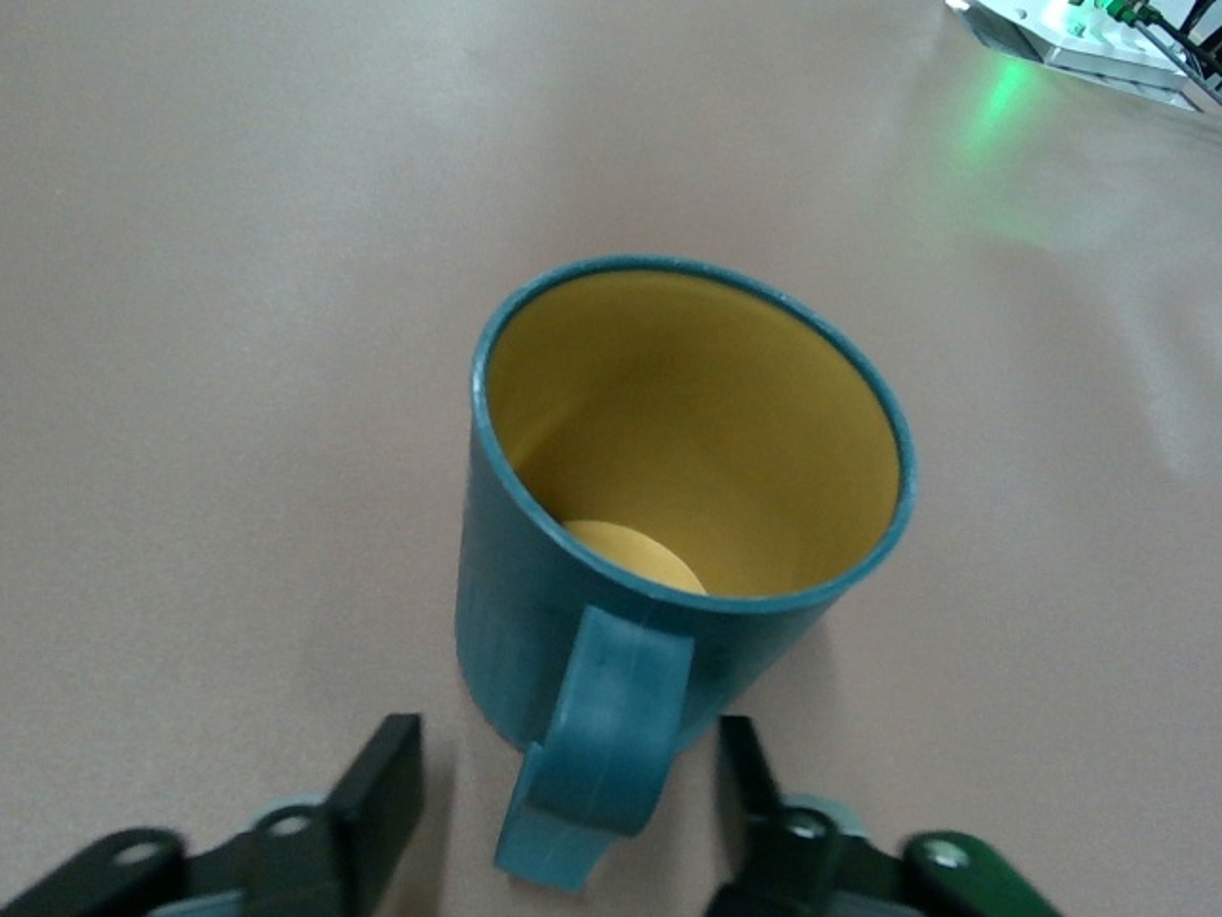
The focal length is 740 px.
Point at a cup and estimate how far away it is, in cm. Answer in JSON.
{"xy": [667, 554], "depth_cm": 21.3}
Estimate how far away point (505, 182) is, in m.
0.33
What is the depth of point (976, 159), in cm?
47.2
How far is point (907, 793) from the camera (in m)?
0.19
